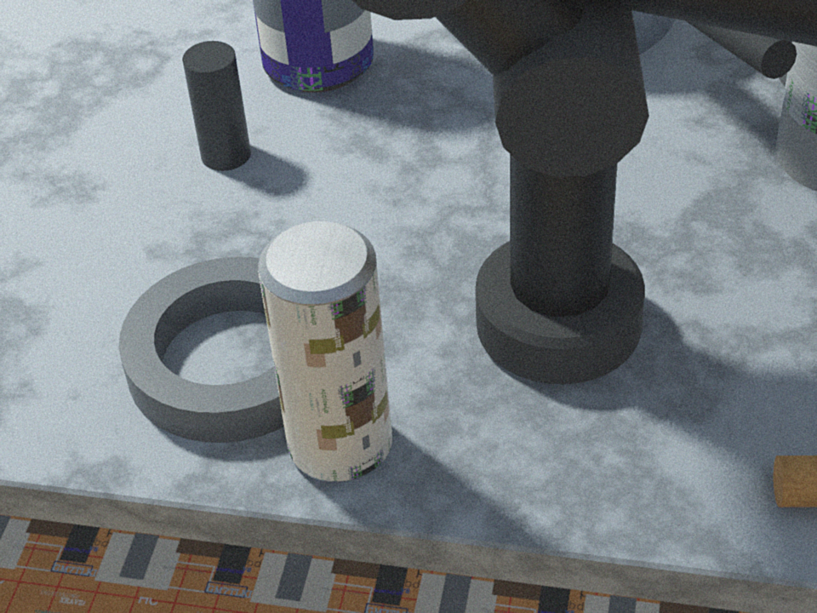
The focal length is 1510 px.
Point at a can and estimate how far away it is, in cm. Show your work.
Pixel: (328, 348)
Opposite edges: (272, 356), (384, 346)
Span in the image = √((384 − 272)² + (356 − 346)²) = 112 px
Real span ≈ 5.2 cm
Depth = focal length × real span ÷ span in the image = 1510 × 5.2 ÷ 112 = 70.1 cm
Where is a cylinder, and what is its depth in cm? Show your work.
Pixel: (217, 105)
Opposite edges: (205, 41), (230, 170)
Span in the image = √((230 − 205)² + (170 − 41)²) = 131 px
Real span ≈ 8.0 cm
Depth = focal length × real span ÷ span in the image = 1510 × 8.0 ÷ 131 = 92.2 cm
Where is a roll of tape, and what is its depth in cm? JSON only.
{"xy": [180, 395], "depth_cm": 76.6}
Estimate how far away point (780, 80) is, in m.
0.959
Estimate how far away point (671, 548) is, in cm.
71.5
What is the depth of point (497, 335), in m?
0.782
